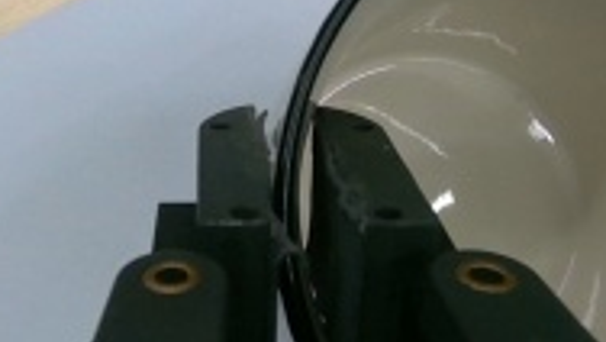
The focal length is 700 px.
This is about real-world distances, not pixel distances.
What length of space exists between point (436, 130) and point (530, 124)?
0.018 metres

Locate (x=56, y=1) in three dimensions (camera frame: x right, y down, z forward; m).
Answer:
(-0.095, -0.065, 0.257)

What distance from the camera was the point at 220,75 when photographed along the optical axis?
0.704 ft

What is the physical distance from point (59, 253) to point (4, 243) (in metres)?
0.017

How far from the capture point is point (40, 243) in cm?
19.1

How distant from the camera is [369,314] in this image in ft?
0.236

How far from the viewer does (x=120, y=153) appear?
20.4 centimetres

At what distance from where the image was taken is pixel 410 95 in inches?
5.77

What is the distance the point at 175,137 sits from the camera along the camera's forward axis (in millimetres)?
205

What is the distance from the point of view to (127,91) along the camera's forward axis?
0.213 metres

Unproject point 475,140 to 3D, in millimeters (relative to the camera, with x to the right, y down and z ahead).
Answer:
(34, -6, 145)

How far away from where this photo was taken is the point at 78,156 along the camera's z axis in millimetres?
203

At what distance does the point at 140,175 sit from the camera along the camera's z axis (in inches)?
7.87

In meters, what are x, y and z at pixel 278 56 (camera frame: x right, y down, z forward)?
(-0.008, -0.036, 0.218)
